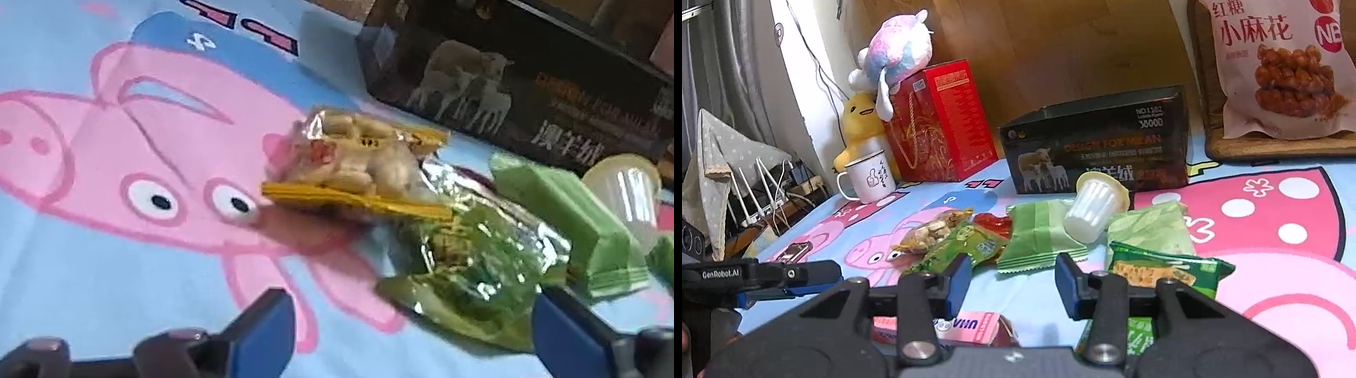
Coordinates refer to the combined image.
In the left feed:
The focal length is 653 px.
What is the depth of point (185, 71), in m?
0.28
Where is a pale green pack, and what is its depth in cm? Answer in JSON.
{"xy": [569, 229], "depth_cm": 29.0}
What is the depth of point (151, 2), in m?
0.34
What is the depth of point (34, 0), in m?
0.27
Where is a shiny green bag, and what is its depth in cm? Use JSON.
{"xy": [478, 267], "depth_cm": 23.1}
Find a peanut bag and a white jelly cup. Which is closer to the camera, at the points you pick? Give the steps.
Peanut bag: at (361, 163), depth: about 23.9 cm
White jelly cup: at (621, 193), depth: about 32.6 cm
Compare the depths: 23.9 < 32.6
Closer to the camera: peanut bag
